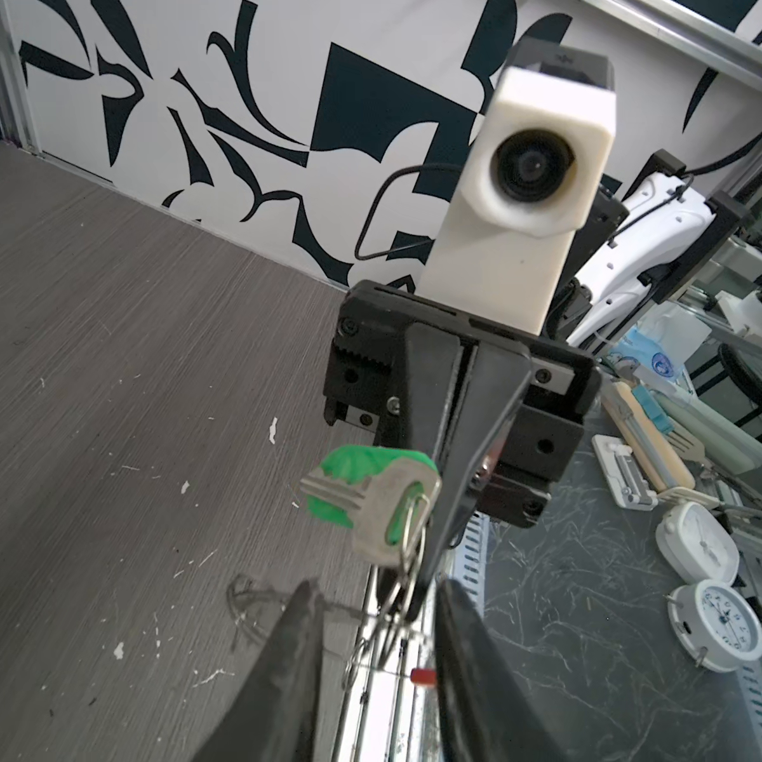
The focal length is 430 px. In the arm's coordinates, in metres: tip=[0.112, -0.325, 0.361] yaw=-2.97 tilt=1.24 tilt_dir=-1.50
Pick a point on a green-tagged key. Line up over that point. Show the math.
Green-tagged key: at (371, 487)
Where the gripper would land: (243, 747)
Offset right in the image ≈ -0.002 m
Offset up in the image ≈ 0.025 m
Image right, in the arm's axes = (cos(yaw), sin(yaw)) = (cos(-2.97), sin(-2.97)) = (-0.985, -0.171)
Image up, in the arm's axes = (-sin(yaw), cos(yaw)) = (0.171, -0.985)
Move = offset right × image right + offset up × image up = -0.002 × (-0.985, -0.171) + 0.025 × (0.171, -0.985) = (0.006, -0.024) m
Goal = tip + move = (0.112, -0.325) + (0.006, -0.024) = (0.118, -0.349) m
Distance to move = √(0.006² + (-0.024)²) = 0.025 m
Already lined up (within 0.02 m)? 0.025 ≥ 0.02, so no
